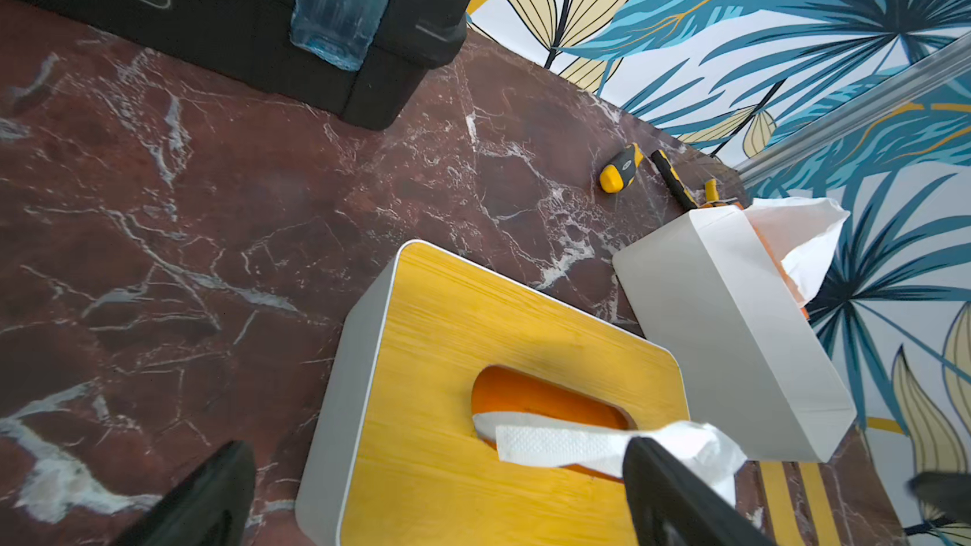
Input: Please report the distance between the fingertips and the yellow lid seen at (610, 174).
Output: 448 mm
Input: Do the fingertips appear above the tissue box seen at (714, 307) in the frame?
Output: no
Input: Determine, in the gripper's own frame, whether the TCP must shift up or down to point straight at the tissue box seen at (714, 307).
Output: down
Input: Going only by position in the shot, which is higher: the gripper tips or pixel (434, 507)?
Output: the gripper tips
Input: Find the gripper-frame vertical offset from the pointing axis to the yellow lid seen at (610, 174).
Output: 64 mm down
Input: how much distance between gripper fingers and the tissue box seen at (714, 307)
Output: 356 mm
